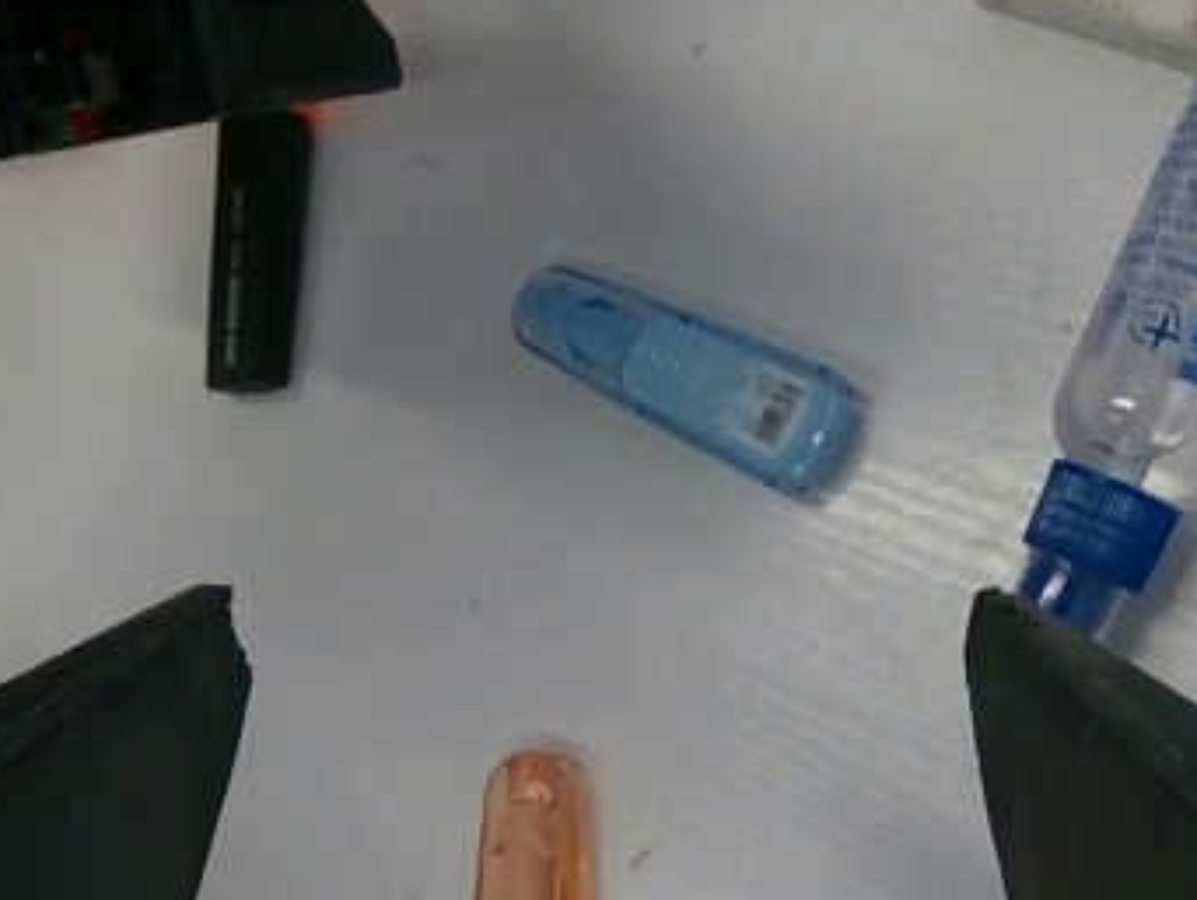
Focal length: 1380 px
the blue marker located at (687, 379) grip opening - 0.024 m
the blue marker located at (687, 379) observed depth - 0.283 m
